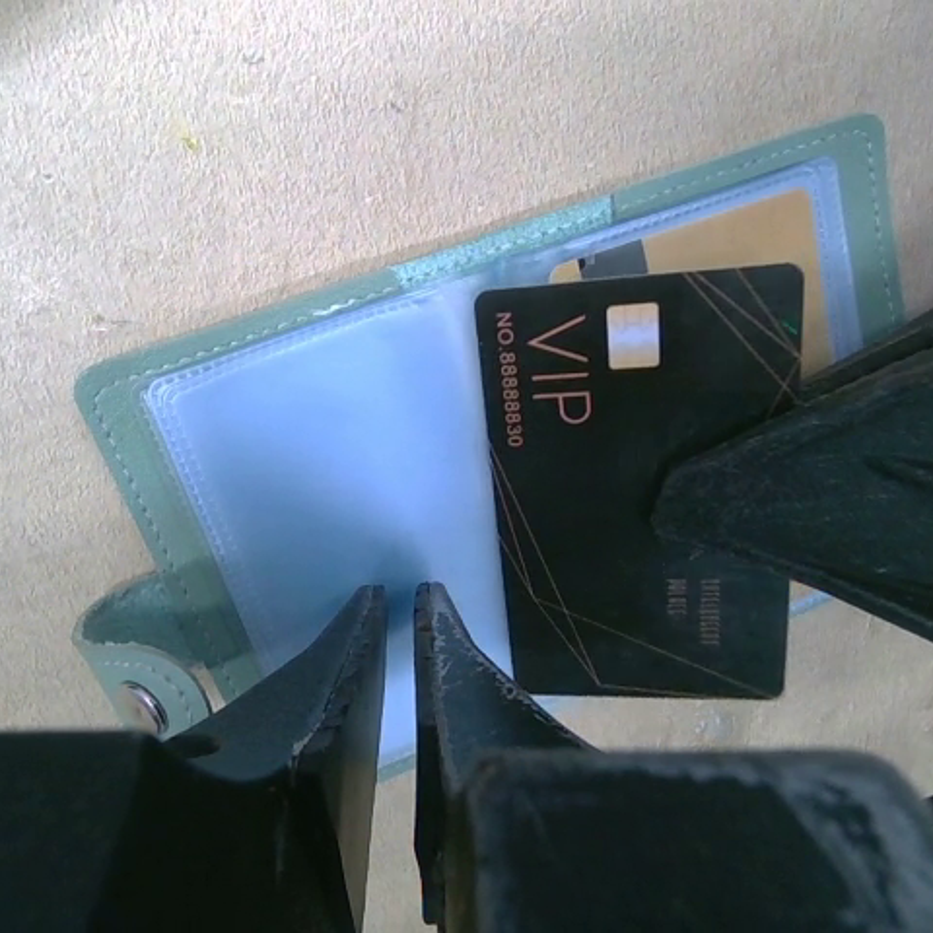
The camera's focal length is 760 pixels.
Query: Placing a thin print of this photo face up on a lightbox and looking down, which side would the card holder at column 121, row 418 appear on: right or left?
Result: left
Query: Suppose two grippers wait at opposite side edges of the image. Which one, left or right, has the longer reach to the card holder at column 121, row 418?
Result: right
